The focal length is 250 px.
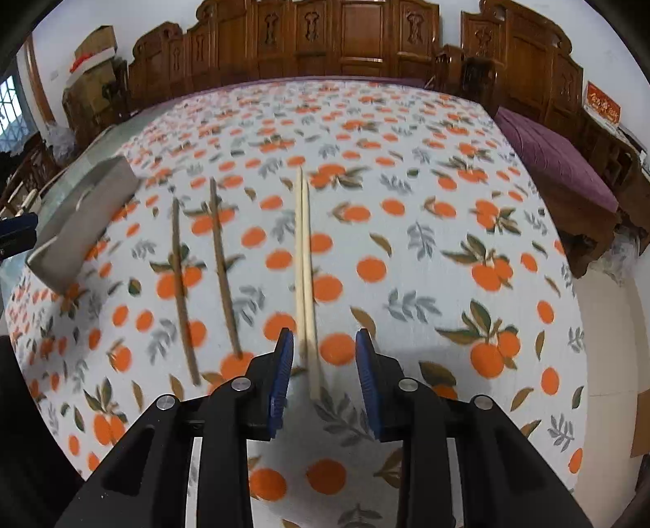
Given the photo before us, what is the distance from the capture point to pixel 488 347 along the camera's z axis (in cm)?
13.6

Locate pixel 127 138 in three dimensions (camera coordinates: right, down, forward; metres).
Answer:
(-0.549, -0.357, 0.478)

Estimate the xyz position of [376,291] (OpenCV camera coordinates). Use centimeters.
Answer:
(3.5, 1.8, 16.7)

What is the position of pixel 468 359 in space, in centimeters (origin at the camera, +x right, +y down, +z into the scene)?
(9.1, 5.9, 13.3)

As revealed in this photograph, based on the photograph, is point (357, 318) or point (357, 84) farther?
point (357, 84)

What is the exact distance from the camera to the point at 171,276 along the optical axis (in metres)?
0.18

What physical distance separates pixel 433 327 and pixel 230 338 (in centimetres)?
13.2

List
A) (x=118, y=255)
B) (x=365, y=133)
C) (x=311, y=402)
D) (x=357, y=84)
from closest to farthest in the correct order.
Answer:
(x=311, y=402)
(x=118, y=255)
(x=365, y=133)
(x=357, y=84)

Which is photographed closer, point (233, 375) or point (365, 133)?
point (233, 375)

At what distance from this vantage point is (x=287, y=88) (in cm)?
49.0

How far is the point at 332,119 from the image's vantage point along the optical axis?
13.44 inches

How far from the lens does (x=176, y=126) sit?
0.43m

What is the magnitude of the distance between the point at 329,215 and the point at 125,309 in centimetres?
20.1

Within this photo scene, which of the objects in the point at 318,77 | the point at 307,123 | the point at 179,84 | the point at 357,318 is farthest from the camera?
the point at 179,84

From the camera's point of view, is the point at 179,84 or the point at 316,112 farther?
the point at 179,84

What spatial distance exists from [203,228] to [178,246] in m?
0.03

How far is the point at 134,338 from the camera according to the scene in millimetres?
152

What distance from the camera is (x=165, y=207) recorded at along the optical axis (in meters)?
0.24

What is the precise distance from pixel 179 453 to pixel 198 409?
0.02 m

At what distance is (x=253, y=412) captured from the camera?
6.1 centimetres

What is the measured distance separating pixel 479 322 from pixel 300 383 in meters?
0.12

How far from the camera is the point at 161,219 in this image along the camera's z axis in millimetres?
232

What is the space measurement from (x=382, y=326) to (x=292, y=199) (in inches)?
5.53
